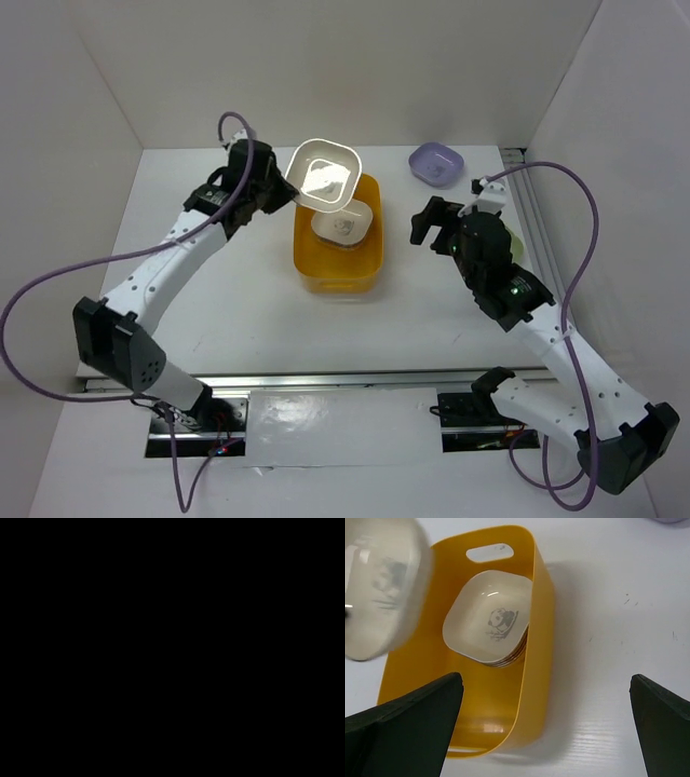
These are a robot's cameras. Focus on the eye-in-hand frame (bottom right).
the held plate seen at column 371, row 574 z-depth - 29.6 cm.
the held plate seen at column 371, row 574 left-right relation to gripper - Left.
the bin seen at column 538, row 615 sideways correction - Left 1.8 cm.
